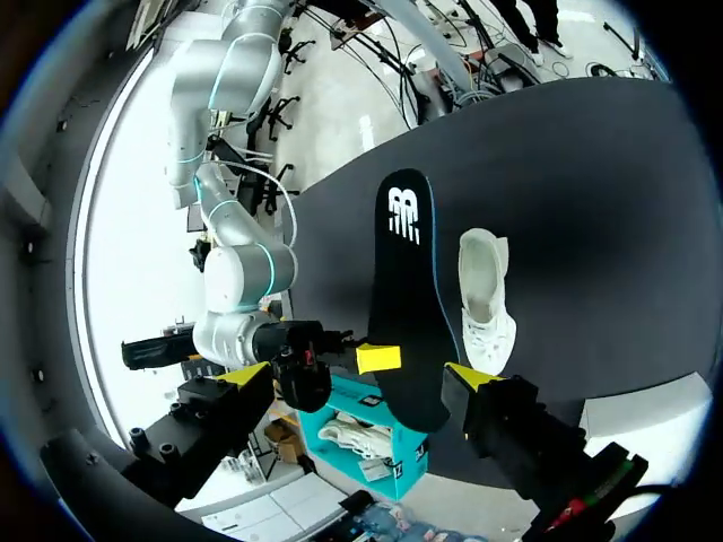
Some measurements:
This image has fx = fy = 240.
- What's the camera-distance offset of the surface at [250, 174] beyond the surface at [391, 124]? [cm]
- Depth difference is 63.0 centimeters.
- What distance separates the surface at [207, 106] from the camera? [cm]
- About 24.5 centimeters.
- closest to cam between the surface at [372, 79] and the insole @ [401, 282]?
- The insole @ [401, 282] is closest.
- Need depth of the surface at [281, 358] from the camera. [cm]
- Roughly 22.9 centimeters from the viewpoint.
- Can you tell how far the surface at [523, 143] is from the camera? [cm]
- Maybe 34.5 centimeters.
